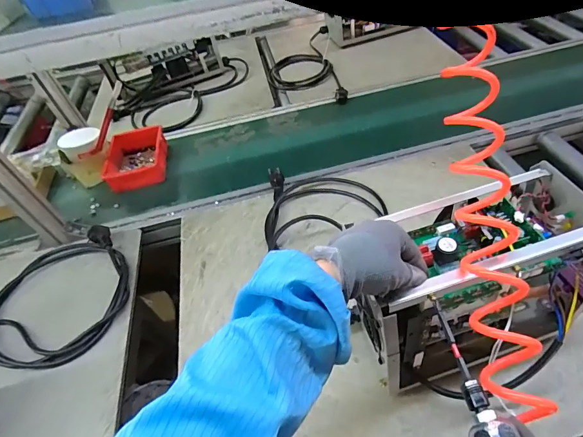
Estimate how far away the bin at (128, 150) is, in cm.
94.3
